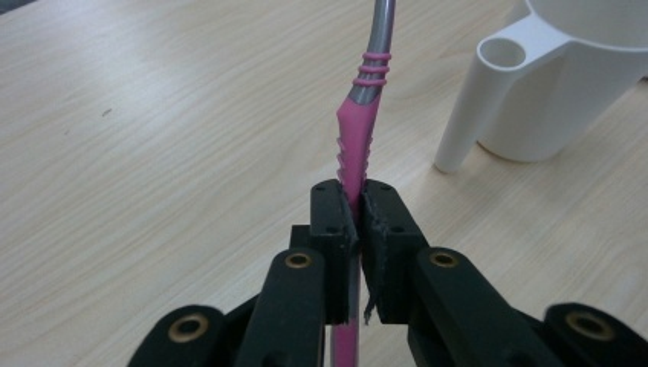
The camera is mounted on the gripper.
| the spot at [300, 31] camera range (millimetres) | 309 |
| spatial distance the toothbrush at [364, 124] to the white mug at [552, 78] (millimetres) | 135 |
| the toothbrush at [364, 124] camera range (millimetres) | 93 |
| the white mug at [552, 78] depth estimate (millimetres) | 169 |
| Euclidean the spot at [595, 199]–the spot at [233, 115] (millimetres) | 265 |
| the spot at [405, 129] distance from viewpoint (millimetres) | 251 |
